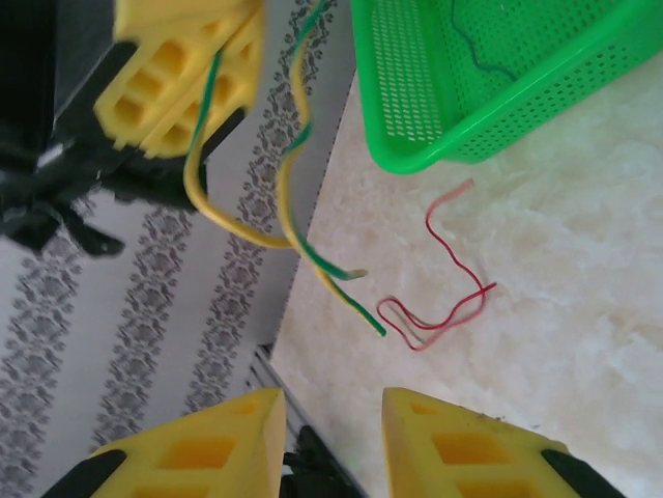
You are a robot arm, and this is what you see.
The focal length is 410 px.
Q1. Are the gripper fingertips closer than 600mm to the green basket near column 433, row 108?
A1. Yes

